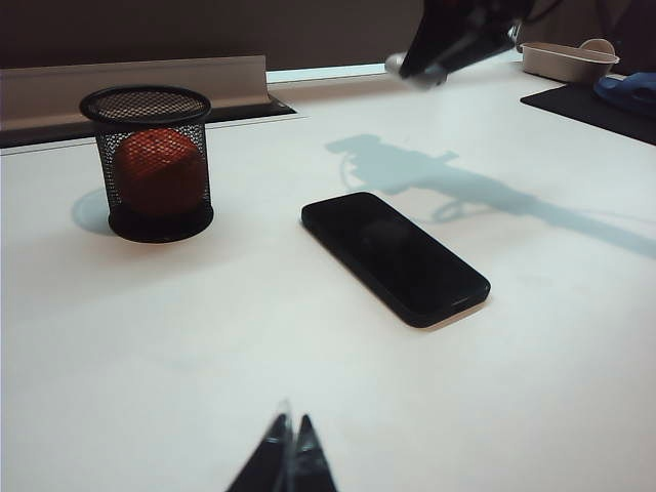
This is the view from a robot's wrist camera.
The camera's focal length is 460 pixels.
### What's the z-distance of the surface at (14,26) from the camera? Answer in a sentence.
Looking through the camera, the surface at (14,26) is about 52.8 cm away.

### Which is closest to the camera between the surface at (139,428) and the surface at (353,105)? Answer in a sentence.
Between the surface at (139,428) and the surface at (353,105), the one closer to the camera is the surface at (139,428).

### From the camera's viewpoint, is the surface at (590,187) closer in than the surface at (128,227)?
Nope.

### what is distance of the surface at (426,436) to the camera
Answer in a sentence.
The range from the camera to the surface at (426,436) is 24.5 cm.

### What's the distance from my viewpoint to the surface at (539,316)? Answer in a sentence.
The surface at (539,316) is at a depth of 33.4 cm.

